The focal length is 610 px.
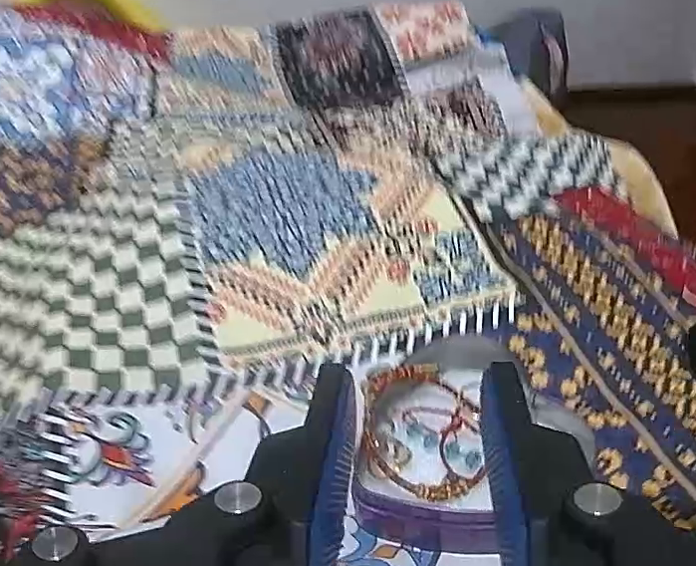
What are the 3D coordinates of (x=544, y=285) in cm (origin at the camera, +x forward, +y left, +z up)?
(34.6, -11.4, -0.2)

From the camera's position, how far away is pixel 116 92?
0.558 meters

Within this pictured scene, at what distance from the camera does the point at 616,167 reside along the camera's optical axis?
56.8 centimetres

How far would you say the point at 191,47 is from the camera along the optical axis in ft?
2.368

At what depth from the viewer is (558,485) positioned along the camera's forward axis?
3.31 inches

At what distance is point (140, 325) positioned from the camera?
318 millimetres

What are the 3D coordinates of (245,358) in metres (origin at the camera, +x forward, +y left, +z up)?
(0.308, 0.052, -0.038)

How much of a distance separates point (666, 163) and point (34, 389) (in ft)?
6.174

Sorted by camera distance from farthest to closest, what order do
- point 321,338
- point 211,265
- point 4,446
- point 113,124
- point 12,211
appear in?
point 113,124 > point 12,211 > point 211,265 > point 321,338 > point 4,446

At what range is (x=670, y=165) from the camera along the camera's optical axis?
1696 mm

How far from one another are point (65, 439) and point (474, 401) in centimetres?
18.6

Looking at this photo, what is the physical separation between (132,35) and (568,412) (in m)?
0.682

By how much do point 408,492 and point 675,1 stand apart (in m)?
2.065

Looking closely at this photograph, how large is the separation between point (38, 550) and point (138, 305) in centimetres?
26.9

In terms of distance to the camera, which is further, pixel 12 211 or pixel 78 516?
pixel 12 211

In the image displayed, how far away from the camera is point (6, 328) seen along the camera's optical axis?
12.59 inches

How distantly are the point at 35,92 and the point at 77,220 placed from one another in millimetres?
221

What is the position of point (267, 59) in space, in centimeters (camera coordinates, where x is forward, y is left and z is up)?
(75.1, 10.9, 28.5)

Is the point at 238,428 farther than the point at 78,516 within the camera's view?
Yes

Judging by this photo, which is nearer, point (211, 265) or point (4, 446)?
point (4, 446)

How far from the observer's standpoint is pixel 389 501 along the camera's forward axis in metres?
0.223

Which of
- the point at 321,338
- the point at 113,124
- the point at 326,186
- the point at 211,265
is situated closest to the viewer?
the point at 321,338

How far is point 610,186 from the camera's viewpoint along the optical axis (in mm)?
536
